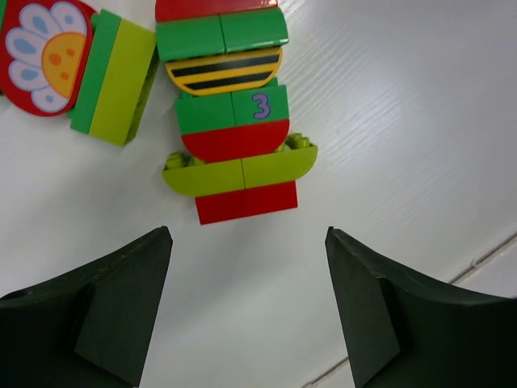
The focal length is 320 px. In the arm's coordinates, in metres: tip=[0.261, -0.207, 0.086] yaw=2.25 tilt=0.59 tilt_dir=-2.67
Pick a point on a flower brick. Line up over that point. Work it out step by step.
Flower brick: at (40, 55)
Where the gripper would land: (238, 201)
Gap right in the picture ≈ -0.096 m
Gap up in the picture ≈ 0.083 m
Picture right, in the arm's axes = (cos(yaw), sin(yaw)) = (cos(2.25), sin(2.25)) = (-0.628, 0.778)
Picture up, in the arm's axes = (-sin(yaw), cos(yaw)) = (-0.778, -0.628)
Move = gap right * picture right + gap up * picture up = -0.096 * (-0.628, 0.778) + 0.083 * (-0.778, -0.628) = (-0.004, -0.127) m
Goal = tip + move = (0.261, -0.207) + (-0.004, -0.127) = (0.257, -0.334) m
Length of the move = sqrt((-0.004)^2 + (-0.127)^2) = 0.127 m
Lined up to begin with (within 0.02 m)? 0.127 >= 0.02, so no
